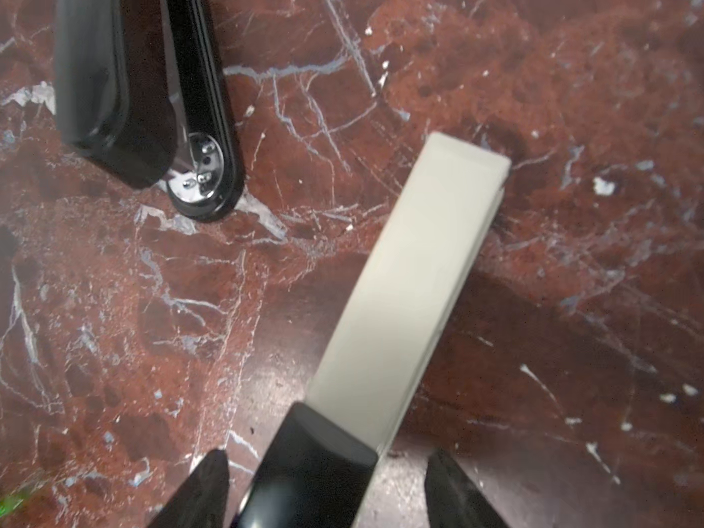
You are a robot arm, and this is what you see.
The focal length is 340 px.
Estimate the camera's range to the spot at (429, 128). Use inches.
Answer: 5.3 in
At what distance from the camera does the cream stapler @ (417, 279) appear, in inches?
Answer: 3.7 in
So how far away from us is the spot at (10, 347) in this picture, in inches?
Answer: 7.0 in
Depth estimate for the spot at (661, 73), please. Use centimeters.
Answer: 12.1 cm
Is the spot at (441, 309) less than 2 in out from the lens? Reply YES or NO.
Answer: NO
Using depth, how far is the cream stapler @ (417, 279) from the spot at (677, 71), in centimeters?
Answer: 10.8 cm
